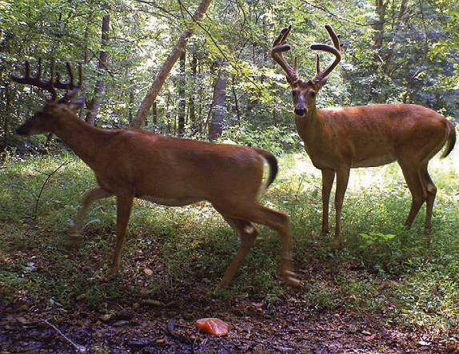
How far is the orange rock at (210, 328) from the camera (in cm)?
375.6
